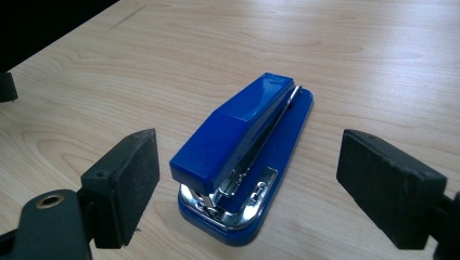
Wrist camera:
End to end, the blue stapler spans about 0.11 m.
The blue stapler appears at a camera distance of 0.12 m.
